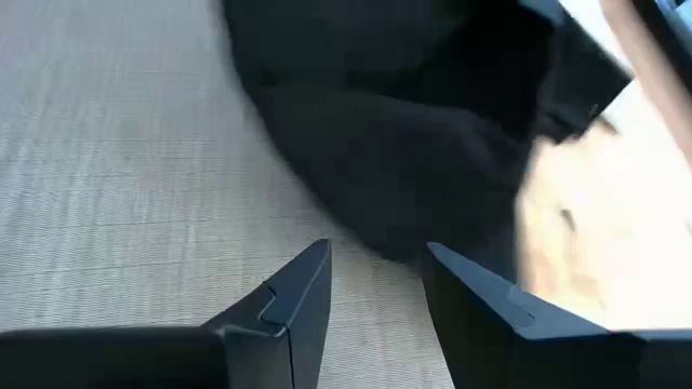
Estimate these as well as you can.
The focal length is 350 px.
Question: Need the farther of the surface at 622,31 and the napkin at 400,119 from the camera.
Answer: surface at 622,31

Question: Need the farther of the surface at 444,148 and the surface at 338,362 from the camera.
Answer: surface at 444,148

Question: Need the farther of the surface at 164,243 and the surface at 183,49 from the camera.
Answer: surface at 183,49

